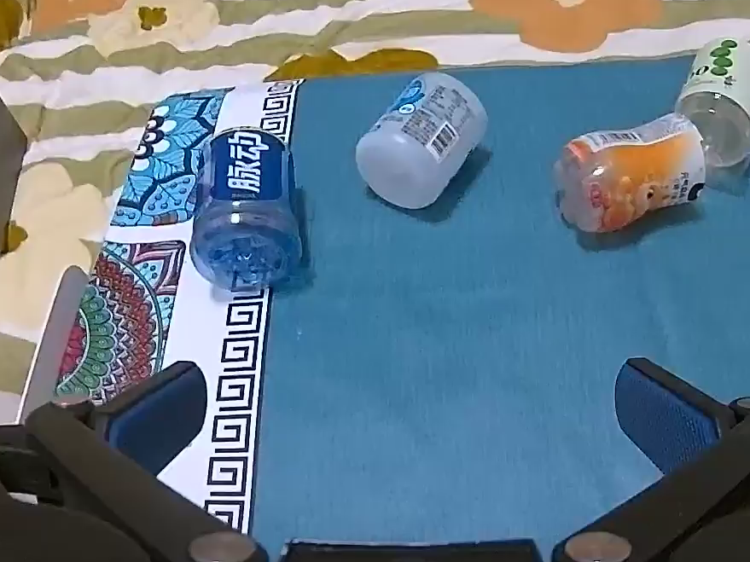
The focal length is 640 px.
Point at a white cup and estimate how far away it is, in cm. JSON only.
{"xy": [421, 139], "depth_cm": 38.1}
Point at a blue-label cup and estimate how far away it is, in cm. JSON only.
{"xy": [249, 210], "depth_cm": 35.2}
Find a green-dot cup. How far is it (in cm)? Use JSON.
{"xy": [723, 103], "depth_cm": 38.3}
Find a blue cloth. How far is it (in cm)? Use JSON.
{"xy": [467, 312], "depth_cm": 36.2}
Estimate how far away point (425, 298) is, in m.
0.37
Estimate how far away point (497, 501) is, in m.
0.29
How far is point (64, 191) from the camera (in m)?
0.73
